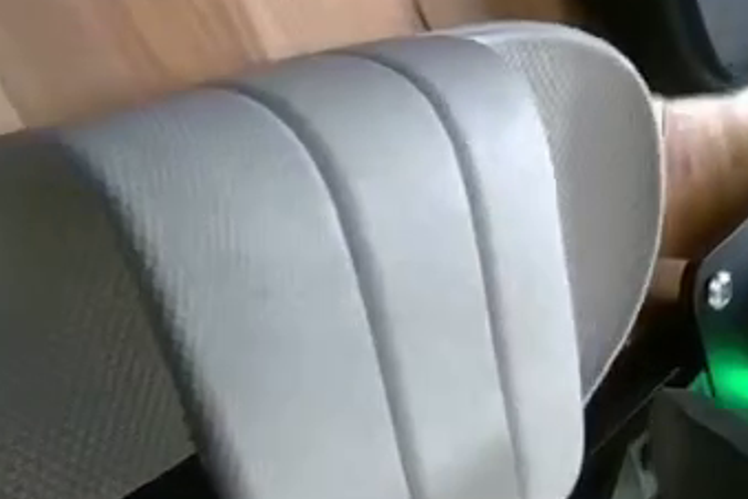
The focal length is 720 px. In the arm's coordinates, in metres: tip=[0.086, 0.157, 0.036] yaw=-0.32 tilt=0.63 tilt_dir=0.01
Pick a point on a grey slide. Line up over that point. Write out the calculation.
Grey slide: pixel (294, 274)
Going straight down, the gripper lands at: (496, 416)
Gap right in the picture ≈ -0.037 m
Gap up in the picture ≈ 0.026 m
Picture right, in the arm's axes = (cos(yaw), sin(yaw)) = (cos(-0.32), sin(-0.32)) = (0.949, -0.315)
Picture up, in the arm's axes = (-sin(yaw), cos(yaw)) = (0.315, 0.949)
Move = gap right × picture right + gap up × picture up = -0.037 × (0.949, -0.315) + 0.026 × (0.315, 0.949) = (-0.027, 0.036) m
Target = tip + move = (0.086, 0.157) + (-0.027, 0.036) = (0.059, 0.193) m
Distance to move = √((-0.027)² + 0.036²) = 0.045 m
Lined up before the move (within 0.02 m)? 0.045 ≥ 0.02, so no
